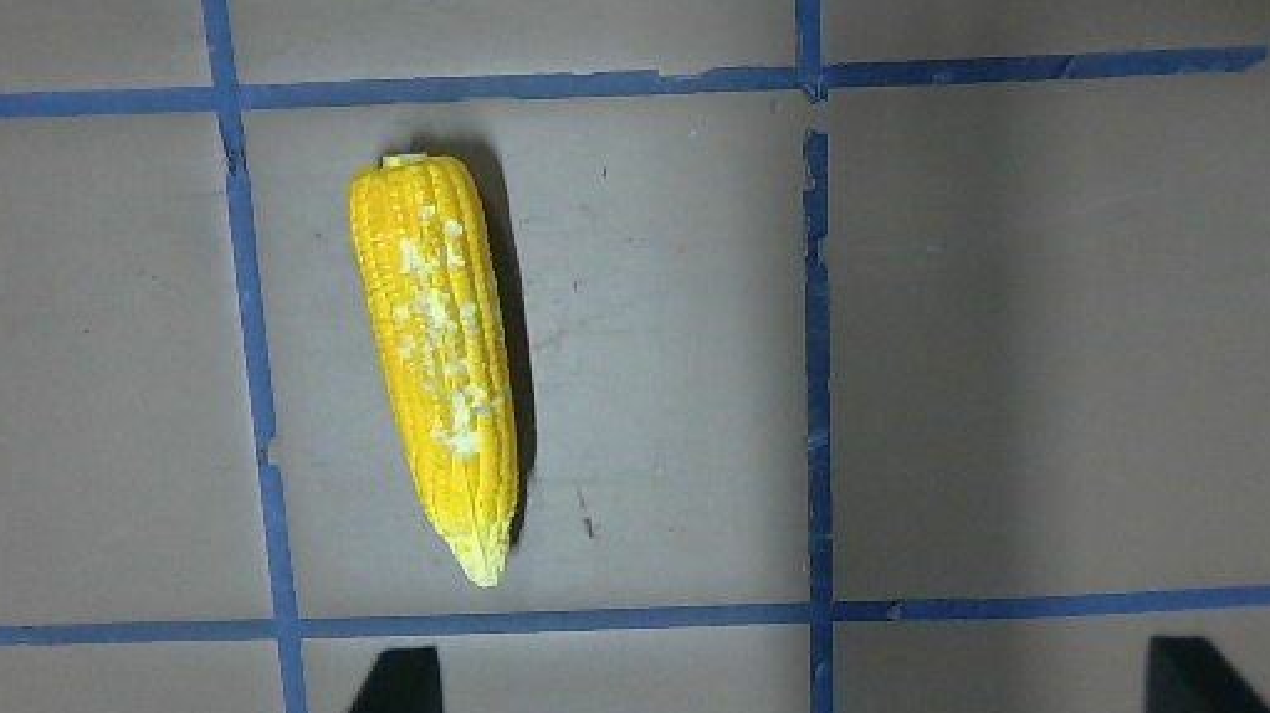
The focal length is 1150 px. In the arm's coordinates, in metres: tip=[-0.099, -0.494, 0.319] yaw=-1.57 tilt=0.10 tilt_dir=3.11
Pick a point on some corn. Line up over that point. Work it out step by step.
Corn: pixel (421, 242)
Where the gripper would land: (727, 233)
Error right in the picture ≈ -0.119 m
Error up in the picture ≈ 0.005 m
Picture right, in the arm's axes = (cos(yaw), sin(yaw)) = (cos(-1.57), sin(-1.57)) = (0.001, -1.000)
Picture up, in the arm's axes = (-sin(yaw), cos(yaw)) = (1.000, 0.001)
Move = error right × picture right + error up × picture up = -0.119 × (0.001, -1.000) + 0.005 × (1.000, 0.001) = (0.005, 0.119) m
New position = tip + move = (-0.099, -0.494) + (0.005, 0.119) = (-0.094, -0.375) m
Distance to move = √(0.005² + 0.119²) = 0.119 m
Lined up before the move (within 0.02 m)? 0.119 ≥ 0.02, so no
